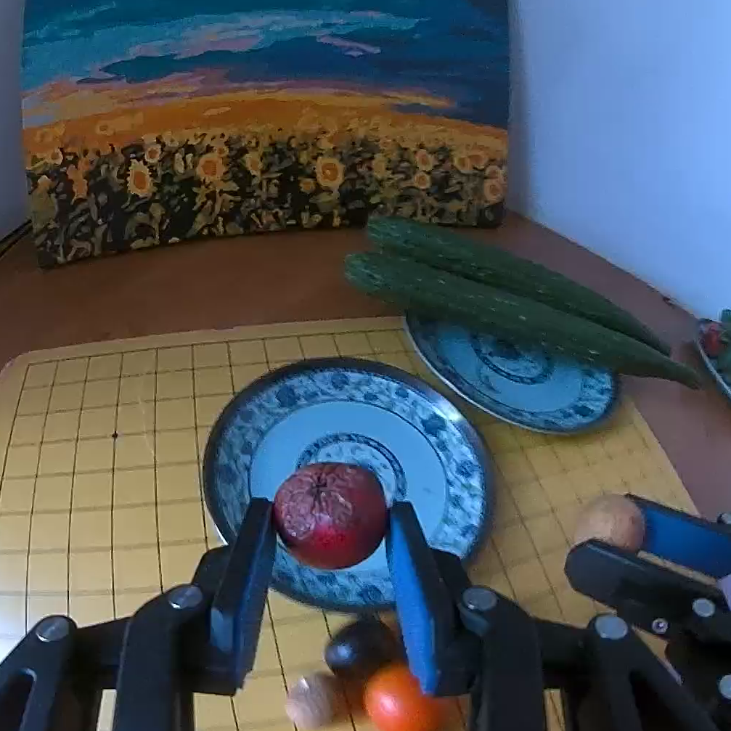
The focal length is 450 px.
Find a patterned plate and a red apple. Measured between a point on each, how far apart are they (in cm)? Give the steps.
Patterned plate: pixel (532, 389), depth ≈ 28.3 cm
Red apple: pixel (330, 507), depth ≈ 10.5 cm
Offset in the image plane ≈ 14.4 cm
Depth offset = 28.3 - 10.5 = 17.8 cm
Straight-line distance = sqrt(offset in the image plane^2 + depth offset^2) = sqrt(14.4^2 + 17.8^2) = 22.9 cm
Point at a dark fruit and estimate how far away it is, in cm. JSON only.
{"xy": [363, 644], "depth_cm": 15.1}
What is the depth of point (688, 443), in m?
0.279
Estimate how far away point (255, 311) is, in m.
0.315
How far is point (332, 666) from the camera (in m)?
0.152
